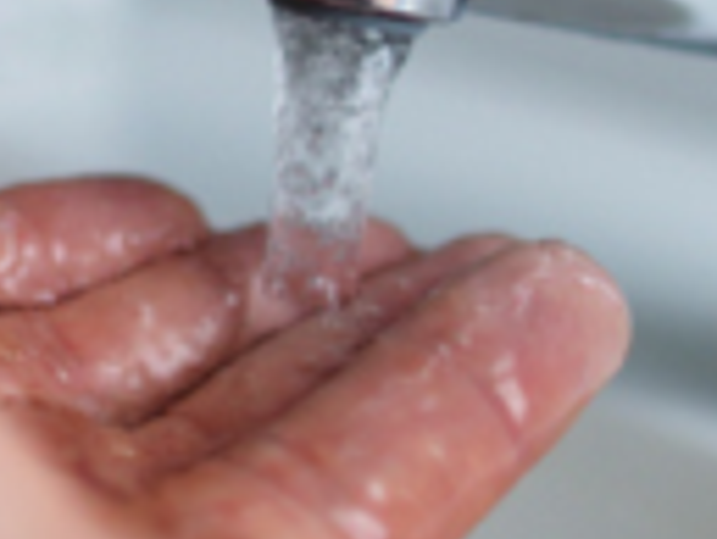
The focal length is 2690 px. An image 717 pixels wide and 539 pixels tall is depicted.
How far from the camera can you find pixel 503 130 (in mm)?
738

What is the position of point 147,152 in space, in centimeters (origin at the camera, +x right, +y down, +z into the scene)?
(-6, -3, 71)

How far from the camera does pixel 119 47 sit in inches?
33.3

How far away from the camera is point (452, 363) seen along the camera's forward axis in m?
0.39

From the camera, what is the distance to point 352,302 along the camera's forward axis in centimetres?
44

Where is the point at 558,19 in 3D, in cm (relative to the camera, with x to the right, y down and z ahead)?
(3, -4, 41)

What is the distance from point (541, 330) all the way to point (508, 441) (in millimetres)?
22

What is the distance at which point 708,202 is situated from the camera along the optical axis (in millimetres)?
669

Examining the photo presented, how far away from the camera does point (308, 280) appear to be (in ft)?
1.48

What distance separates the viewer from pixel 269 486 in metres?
0.37

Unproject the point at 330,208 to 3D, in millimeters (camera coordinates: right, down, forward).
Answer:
(-5, -10, 433)

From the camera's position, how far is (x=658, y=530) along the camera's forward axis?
52cm

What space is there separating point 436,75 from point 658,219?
157 mm

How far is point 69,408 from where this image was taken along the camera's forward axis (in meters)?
0.43

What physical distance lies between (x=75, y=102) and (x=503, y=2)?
38 centimetres
